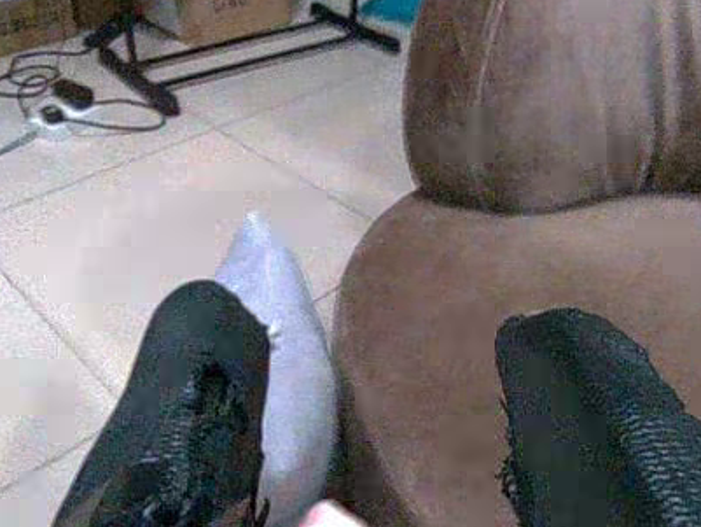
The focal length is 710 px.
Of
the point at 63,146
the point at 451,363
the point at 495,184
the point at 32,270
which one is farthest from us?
the point at 63,146

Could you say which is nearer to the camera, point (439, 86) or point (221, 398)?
point (221, 398)

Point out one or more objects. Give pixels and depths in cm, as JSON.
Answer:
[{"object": "grey pillow", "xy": [292, 363], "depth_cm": 49.0}]

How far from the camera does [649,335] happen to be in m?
0.497

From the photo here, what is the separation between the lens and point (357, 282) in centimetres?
59.5

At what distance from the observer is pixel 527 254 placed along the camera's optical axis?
1.905 ft

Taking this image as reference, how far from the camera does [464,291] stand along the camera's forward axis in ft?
1.789

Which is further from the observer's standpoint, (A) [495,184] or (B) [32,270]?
(B) [32,270]

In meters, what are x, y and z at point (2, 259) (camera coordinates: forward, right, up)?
(1.152, -0.571, 0.005)

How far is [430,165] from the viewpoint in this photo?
64.1cm

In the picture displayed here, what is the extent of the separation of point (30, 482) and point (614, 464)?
913 mm

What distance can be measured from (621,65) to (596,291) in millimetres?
211

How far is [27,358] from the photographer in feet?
3.255

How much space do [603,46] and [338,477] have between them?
41.0 cm

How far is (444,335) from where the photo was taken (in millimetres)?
512

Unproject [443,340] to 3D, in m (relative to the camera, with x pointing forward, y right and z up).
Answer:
(0.508, 0.066, -0.055)

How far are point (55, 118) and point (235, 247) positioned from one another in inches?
39.99

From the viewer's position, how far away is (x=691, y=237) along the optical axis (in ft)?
2.047
